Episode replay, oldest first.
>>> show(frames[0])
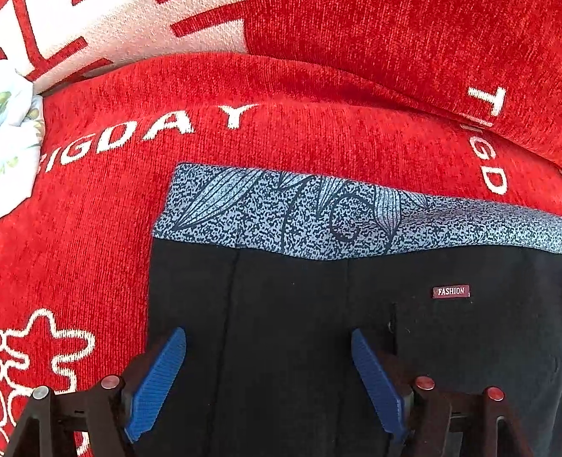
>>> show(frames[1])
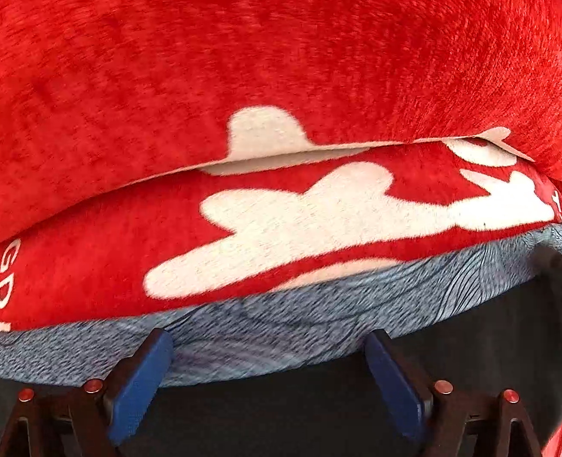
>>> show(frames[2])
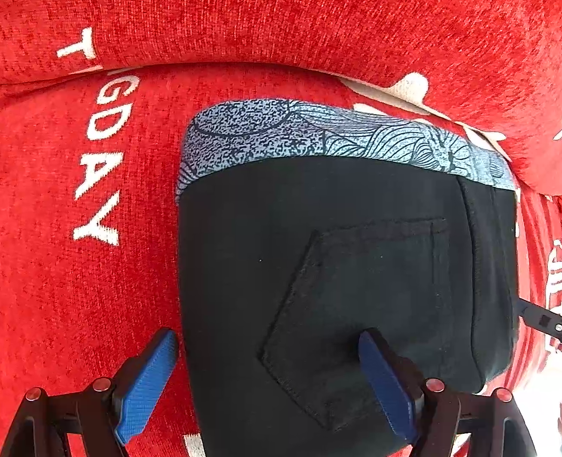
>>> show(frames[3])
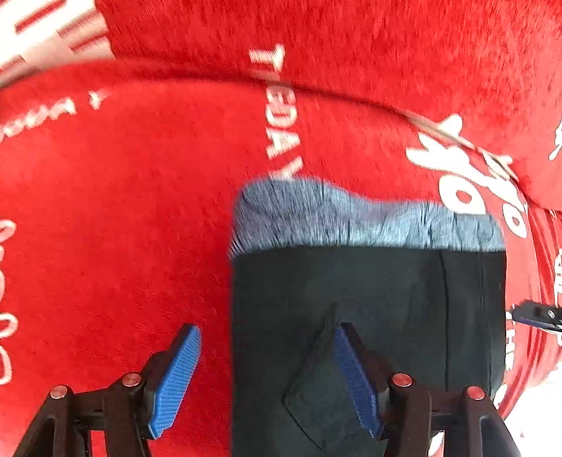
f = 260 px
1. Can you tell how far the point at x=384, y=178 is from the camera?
27.5 centimetres
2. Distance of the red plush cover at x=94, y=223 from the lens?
18.9 centimetres
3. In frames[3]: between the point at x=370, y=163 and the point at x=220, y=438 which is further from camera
The point at x=370, y=163
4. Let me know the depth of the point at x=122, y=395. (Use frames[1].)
6.0 centimetres
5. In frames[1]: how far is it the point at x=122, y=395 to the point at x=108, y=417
0.9 centimetres
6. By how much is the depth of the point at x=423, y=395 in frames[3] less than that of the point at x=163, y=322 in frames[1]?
5.6 centimetres
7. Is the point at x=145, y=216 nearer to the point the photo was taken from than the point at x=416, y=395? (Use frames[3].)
No
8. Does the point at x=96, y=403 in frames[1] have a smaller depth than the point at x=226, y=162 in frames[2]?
Yes
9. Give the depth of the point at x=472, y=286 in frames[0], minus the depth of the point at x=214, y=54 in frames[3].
-11.5 centimetres
